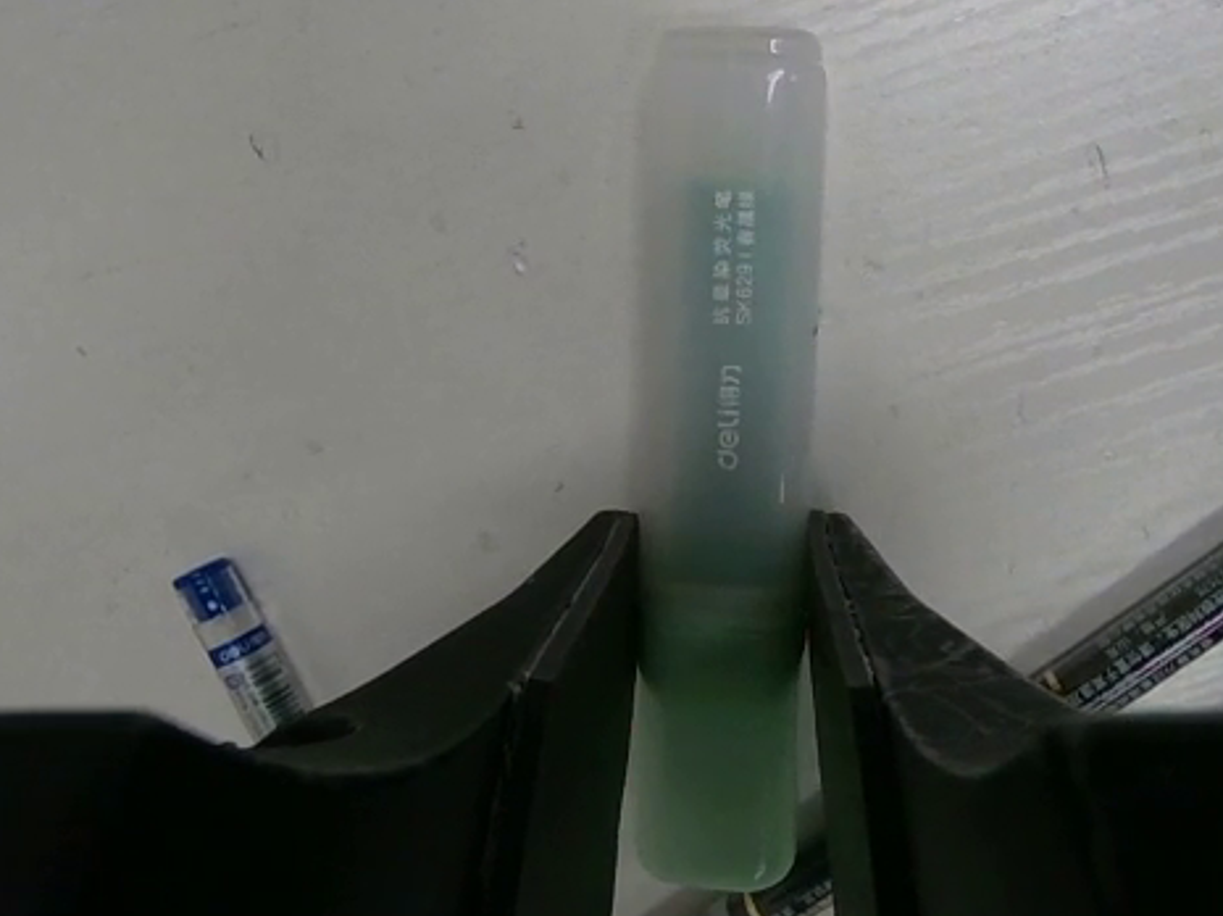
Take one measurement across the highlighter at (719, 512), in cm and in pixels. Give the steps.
True size ~ 11.8 cm
Endpoints: (706, 886), (736, 31)
Size in pixels = sqrt((736 - 706)**2 + (886 - 31)**2) = 856 px
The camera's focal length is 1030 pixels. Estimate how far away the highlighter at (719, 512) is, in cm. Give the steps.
Depth = focal length * true size / size in pixels = 1030 * 11.8 / 856 = 14.2 cm
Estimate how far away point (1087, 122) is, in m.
0.137
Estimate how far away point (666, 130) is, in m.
0.139
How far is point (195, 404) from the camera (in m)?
0.157
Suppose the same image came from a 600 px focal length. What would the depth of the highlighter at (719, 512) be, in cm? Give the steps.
Depth = focal length * true size / size in pixels = 600 * 11.8 / 856 = 8.3 cm
